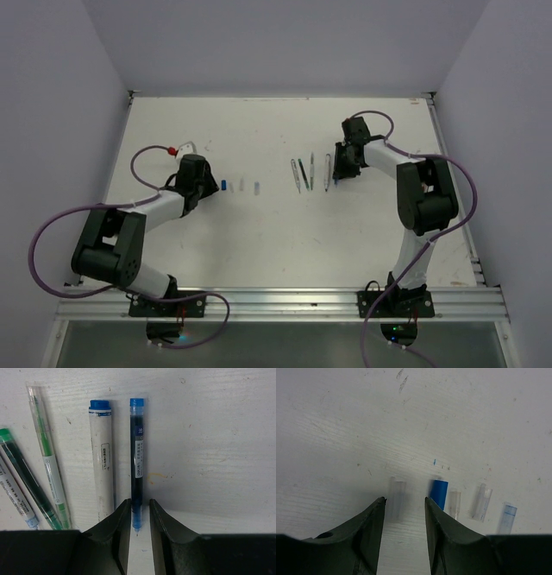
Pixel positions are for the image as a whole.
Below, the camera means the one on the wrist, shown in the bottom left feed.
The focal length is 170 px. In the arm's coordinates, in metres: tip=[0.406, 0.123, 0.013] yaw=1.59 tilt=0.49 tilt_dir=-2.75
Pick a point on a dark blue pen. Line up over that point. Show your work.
Dark blue pen: at (137, 450)
Spot straight below the gripper: (140, 494)
Error right in the picture ≈ 0.000 m
Error up in the picture ≈ 0.042 m
Picture right, in the arm's axes = (cos(yaw), sin(yaw)) = (cos(1.59), sin(1.59)) = (-0.019, 1.000)
Picture up, in the arm's axes = (-sin(yaw), cos(yaw)) = (-1.000, -0.019)
Move = error right · picture right + error up · picture up = 0.000 · (-0.019, 1.000) + 0.042 · (-1.000, -0.019) = (-0.042, -0.001) m
Goal = tip + move = (0.406, 0.123) + (-0.042, -0.001) = (0.364, 0.122) m
Distance to move = √((-0.042)² + (-0.001)²) = 0.042 m
Lined up before the move (within 0.02 m)? 0.042 ≥ 0.02, so no
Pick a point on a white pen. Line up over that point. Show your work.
White pen: at (102, 454)
Spot straight below the gripper: (140, 494)
Error right in the picture ≈ -0.025 m
Error up in the picture ≈ 0.039 m
Picture right, in the arm's axes = (cos(yaw), sin(yaw)) = (cos(1.59), sin(1.59)) = (-0.019, 1.000)
Picture up, in the arm's axes = (-sin(yaw), cos(yaw)) = (-1.000, -0.019)
Move = error right · picture right + error up · picture up = -0.025 · (-0.019, 1.000) + 0.039 · (-1.000, -0.019) = (-0.039, -0.026) m
Goal = tip + move = (0.406, 0.123) + (-0.039, -0.026) = (0.367, 0.097) m
Distance to move = √((-0.039)² + (-0.026)²) = 0.047 m
Lined up before the move (within 0.02 m)? 0.047 ≥ 0.02, so no
